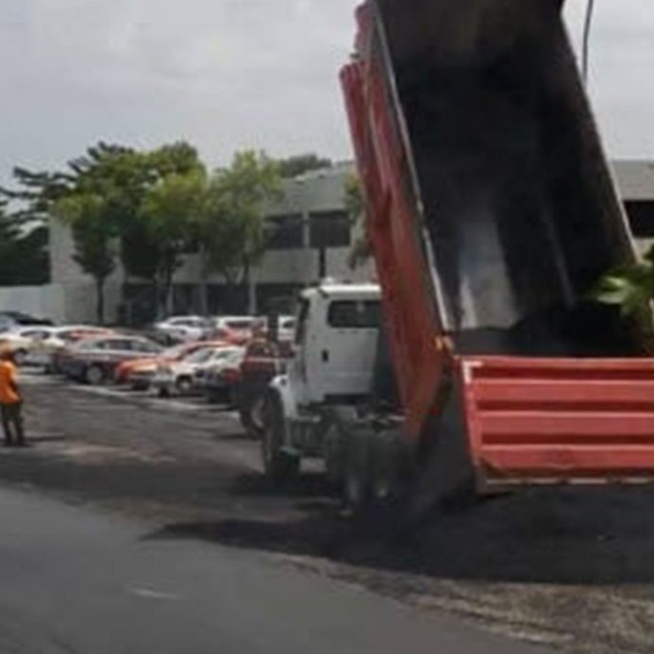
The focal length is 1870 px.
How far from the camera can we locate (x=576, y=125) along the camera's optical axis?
16.8 meters

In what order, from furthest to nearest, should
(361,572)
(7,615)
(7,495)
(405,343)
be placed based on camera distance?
(7,495)
(405,343)
(361,572)
(7,615)

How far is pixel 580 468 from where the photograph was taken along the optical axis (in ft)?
48.5

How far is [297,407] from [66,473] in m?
3.09

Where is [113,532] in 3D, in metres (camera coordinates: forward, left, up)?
(15.88, 1.81, -1.74)

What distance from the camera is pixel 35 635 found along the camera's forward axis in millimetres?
10595

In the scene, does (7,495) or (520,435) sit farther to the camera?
(7,495)

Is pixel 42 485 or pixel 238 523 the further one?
pixel 42 485

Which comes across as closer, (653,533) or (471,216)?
(653,533)

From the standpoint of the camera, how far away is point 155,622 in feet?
36.5

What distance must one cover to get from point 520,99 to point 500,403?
377cm

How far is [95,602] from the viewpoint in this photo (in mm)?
11833

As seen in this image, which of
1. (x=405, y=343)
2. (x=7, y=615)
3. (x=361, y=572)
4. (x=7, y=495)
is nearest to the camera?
(x=7, y=615)

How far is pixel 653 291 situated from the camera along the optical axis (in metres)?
2.33

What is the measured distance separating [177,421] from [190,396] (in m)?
10.0

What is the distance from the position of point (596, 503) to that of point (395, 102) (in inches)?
161

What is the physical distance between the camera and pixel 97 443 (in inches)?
1114

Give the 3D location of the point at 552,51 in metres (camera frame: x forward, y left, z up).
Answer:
(16.98, -2.05, 2.50)

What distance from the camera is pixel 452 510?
599 inches

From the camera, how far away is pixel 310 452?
21131 mm

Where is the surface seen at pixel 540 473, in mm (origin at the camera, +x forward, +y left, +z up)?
(14694, -1681, -1153)

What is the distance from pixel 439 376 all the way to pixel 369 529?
1.75 meters

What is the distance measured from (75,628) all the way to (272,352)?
15.3 meters
